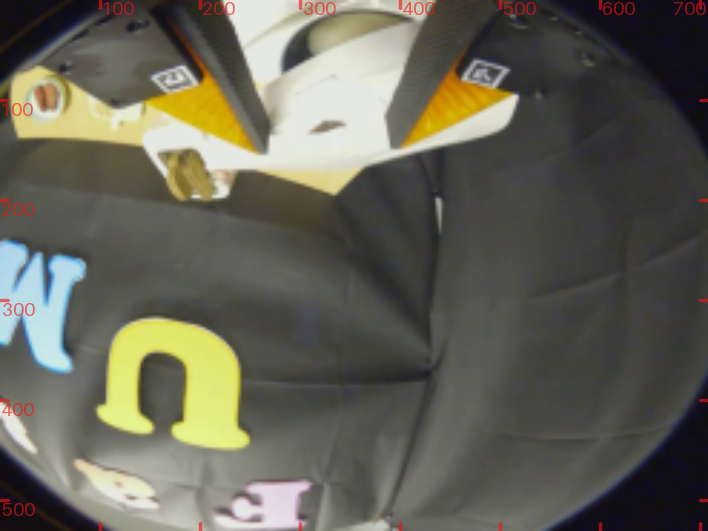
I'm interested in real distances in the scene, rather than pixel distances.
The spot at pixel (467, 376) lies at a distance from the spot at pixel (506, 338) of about 16.1 centimetres.
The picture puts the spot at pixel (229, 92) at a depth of 7.5 centimetres.
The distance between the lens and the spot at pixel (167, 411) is 39.2 centimetres.
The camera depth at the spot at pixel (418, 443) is 65.7 centimetres.
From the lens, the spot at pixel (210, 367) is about 46.5 centimetres away.
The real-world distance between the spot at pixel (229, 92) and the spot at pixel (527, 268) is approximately 68.8 centimetres.
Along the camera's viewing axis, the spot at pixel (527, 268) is 56.6 centimetres out.
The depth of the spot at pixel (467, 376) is 62.6 centimetres.
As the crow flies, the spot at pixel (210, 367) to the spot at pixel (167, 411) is 16.9 centimetres.
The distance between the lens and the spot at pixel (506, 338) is 57.0 centimetres.
